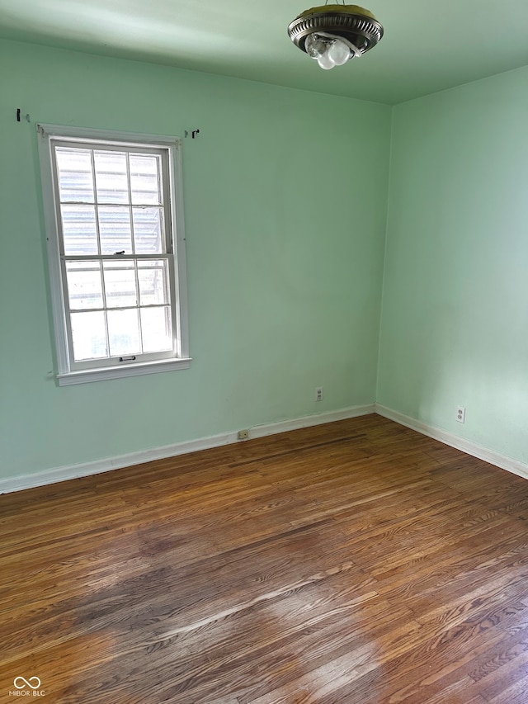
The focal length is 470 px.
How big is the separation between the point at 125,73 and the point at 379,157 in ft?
7.00

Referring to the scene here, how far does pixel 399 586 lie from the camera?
2182 millimetres

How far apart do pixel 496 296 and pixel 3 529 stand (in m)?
3.43

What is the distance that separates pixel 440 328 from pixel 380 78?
1863mm

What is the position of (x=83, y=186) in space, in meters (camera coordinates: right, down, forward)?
(-1.13, -1.04, 2.94)

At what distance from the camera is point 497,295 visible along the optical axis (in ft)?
10.7

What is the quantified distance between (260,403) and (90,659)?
2.25m

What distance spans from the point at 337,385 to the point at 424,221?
1.56 meters

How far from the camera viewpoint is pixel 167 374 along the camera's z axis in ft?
11.1

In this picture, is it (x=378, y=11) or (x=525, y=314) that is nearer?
(x=378, y=11)

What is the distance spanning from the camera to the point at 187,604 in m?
2.07

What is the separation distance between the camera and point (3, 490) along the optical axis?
2.96 metres

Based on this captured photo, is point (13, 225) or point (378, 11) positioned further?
point (13, 225)

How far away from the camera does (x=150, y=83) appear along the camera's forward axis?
2.97 m

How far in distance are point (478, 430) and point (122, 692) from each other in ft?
9.38

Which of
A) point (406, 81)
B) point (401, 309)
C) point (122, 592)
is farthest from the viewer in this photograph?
point (401, 309)

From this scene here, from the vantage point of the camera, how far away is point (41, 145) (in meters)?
2.74

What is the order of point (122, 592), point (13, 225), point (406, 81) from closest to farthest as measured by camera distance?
point (122, 592)
point (13, 225)
point (406, 81)

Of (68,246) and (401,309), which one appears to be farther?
(401,309)

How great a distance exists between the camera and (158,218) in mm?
3211

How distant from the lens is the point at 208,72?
3.10 meters

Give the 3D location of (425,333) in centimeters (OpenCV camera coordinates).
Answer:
(133, -16, 386)

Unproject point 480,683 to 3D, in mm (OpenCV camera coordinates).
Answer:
(789, 1209, 1700)
